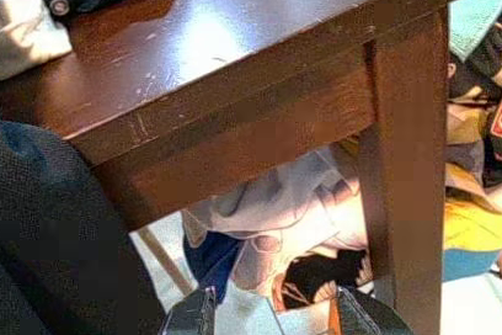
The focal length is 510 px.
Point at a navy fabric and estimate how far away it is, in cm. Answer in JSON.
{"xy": [213, 259], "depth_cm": 52.2}
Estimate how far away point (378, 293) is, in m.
0.467
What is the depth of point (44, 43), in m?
0.283
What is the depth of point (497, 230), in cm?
48.7
